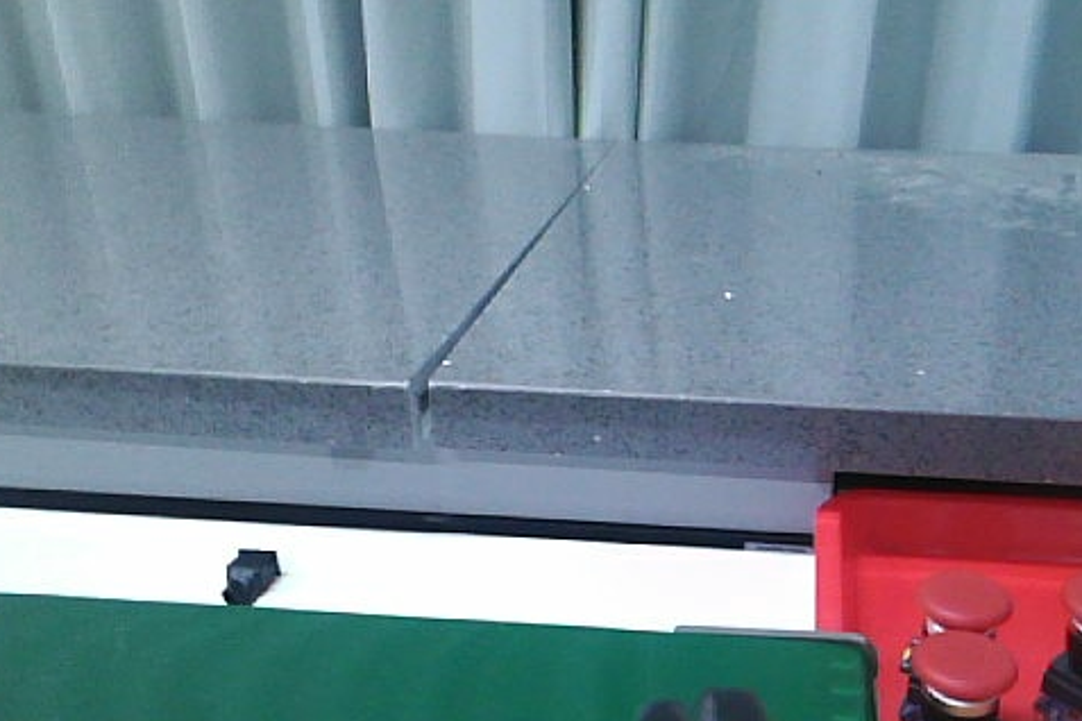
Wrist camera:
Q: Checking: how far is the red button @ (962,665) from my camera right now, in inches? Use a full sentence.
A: Relative to the camera, the red button @ (962,665) sits at a depth of 16.2 inches.
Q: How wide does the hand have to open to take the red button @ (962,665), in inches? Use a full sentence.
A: In reality, the red button @ (962,665) is 1.5 inches wide.
